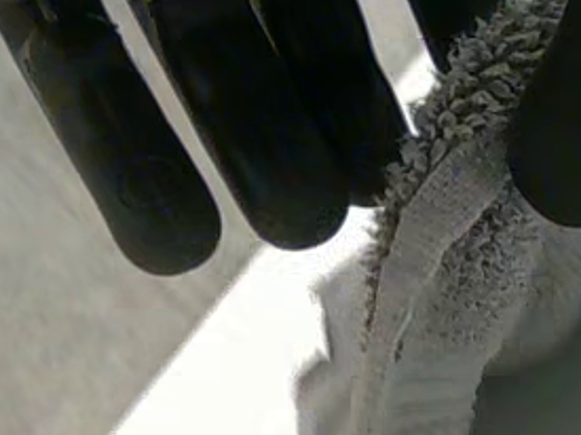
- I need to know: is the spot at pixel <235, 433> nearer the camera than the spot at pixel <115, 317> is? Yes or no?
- Yes
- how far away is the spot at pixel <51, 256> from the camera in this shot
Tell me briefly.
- 589 mm or so.
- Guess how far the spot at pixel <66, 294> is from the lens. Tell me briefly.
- Maybe 591 mm.
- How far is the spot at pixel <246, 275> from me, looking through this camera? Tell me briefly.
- 636 mm or so.
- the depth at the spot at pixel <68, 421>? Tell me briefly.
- 583 mm from the camera.
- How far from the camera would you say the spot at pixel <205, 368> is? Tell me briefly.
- It's roughly 545 mm from the lens.
